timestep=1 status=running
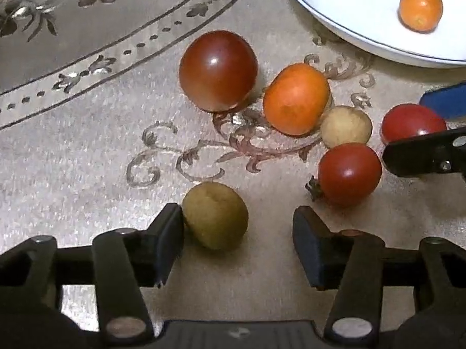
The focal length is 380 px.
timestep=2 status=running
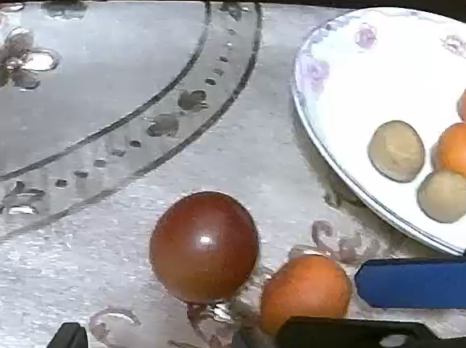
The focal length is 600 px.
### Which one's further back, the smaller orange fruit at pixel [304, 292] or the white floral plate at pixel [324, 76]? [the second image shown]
white floral plate

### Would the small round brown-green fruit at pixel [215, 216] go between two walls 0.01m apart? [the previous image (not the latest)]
No

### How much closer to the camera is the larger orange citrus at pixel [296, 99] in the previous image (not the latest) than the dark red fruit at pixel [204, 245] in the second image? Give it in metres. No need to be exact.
0.03

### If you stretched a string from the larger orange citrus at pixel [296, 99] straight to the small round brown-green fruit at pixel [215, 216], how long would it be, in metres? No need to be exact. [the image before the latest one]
0.07

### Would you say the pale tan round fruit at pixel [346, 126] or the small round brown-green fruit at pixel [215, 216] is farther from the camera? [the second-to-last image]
pale tan round fruit

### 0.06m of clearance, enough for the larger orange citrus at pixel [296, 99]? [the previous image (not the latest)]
Yes

